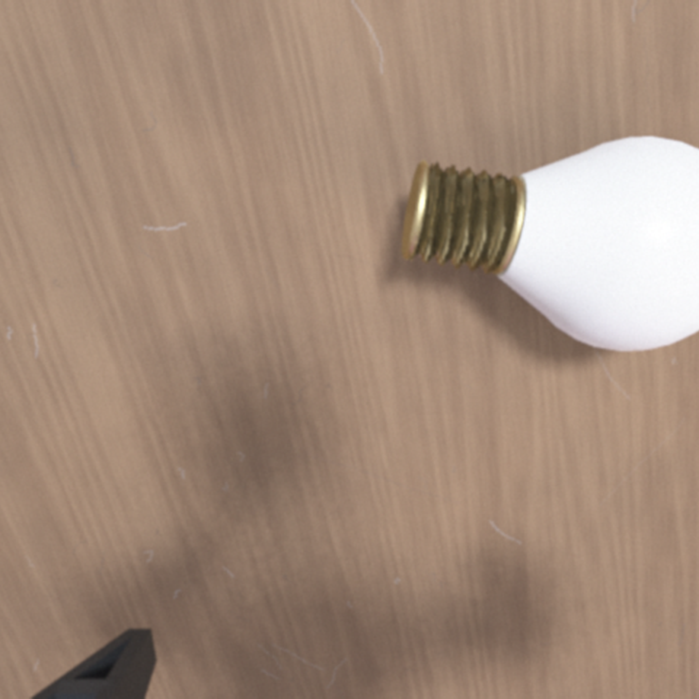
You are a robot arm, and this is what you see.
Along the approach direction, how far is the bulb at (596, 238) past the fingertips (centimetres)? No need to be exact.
6 cm more.
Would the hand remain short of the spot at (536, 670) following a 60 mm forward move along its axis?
Yes
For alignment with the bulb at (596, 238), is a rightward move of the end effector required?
Yes
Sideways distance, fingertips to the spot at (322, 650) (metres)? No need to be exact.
0.03 m left, approximately.
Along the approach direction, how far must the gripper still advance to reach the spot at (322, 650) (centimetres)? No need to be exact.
Around 10 cm to go.
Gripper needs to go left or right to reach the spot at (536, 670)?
Should be right.
